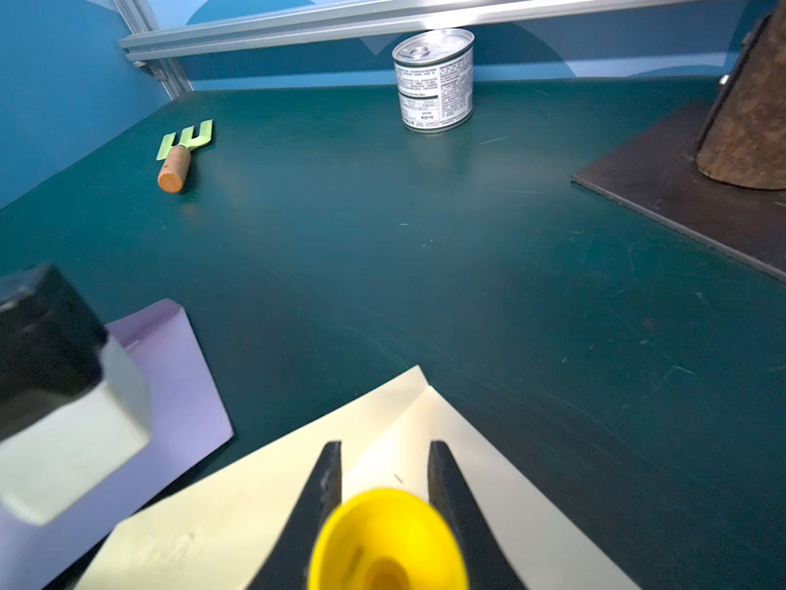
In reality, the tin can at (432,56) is 7 centimeters wide.
